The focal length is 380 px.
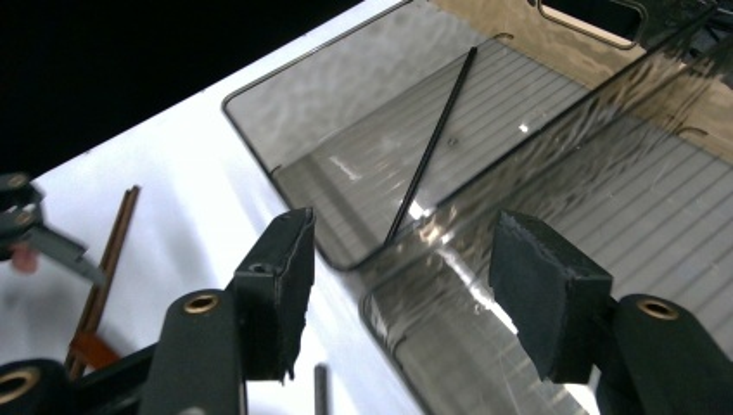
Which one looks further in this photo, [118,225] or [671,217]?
[118,225]

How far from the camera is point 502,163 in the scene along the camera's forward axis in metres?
0.175

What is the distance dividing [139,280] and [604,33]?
1.251ft

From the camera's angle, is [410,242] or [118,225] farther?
[118,225]

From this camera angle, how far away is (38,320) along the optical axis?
10.64 inches

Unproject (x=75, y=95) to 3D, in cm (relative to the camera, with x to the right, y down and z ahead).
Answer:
(-32.4, -12.6, 41.5)

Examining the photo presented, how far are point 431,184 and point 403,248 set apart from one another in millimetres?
113

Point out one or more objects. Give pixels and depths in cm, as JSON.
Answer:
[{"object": "black chopstick", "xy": [433, 147], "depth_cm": 28.2}]

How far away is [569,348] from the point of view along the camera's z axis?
7.2 cm

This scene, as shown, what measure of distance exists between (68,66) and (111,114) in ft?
0.197

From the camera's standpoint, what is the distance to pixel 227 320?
2.47 inches

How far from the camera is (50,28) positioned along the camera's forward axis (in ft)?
1.237

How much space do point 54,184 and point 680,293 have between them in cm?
49.4

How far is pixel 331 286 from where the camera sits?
0.788ft

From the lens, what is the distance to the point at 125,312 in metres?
0.261

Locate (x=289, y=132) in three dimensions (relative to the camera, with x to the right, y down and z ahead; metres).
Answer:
(-0.058, -0.059, 0.287)

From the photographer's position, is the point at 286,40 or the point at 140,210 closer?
the point at 140,210

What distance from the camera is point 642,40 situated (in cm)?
24.9
